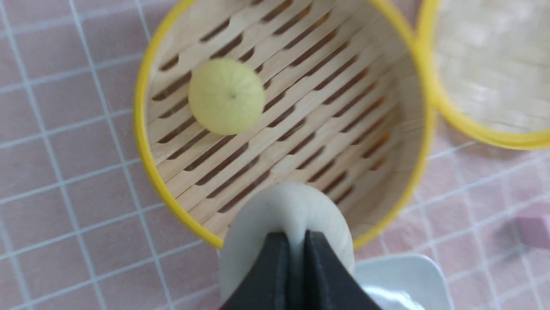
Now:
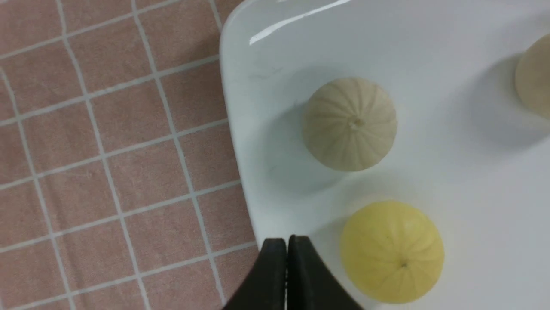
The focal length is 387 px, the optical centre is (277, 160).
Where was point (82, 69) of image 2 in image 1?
out of view
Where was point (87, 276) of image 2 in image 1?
out of view
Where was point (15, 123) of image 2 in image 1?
out of view
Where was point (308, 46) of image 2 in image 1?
out of view
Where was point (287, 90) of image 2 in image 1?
out of view
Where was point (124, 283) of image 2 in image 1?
out of view
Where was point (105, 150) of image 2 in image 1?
out of view
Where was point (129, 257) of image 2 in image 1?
out of view
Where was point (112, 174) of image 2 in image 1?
out of view
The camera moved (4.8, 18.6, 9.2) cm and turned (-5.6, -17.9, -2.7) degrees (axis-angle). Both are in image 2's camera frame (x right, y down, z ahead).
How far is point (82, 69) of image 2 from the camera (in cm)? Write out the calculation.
Same point in image 1: out of view, so can't triangulate
Estimated depth ≈ 24.9 cm
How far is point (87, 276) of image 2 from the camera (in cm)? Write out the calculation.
Same point in image 1: out of view, so can't triangulate
Estimated depth ≈ 24.9 cm
